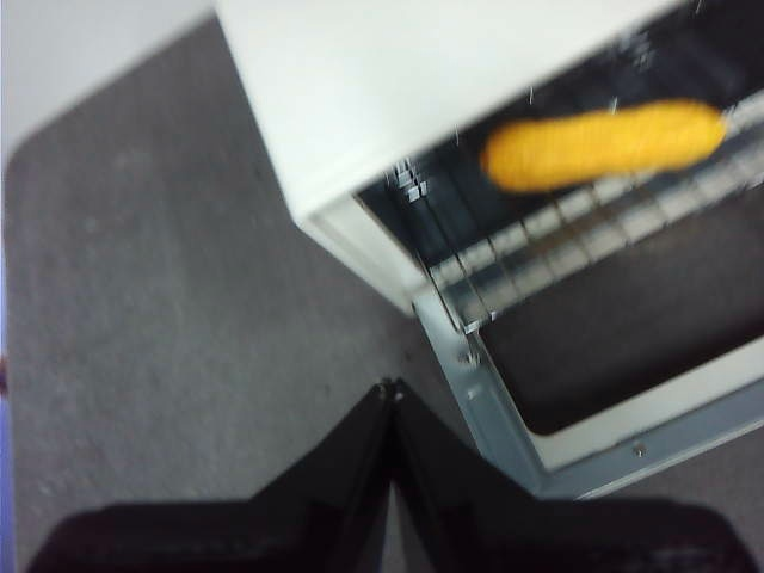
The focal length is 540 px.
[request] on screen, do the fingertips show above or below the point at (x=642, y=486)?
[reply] above
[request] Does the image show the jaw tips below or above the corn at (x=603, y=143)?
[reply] below
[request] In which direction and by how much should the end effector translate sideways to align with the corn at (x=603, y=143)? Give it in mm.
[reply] right 113 mm
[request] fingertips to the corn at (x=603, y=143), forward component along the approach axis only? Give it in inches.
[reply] about 8 in
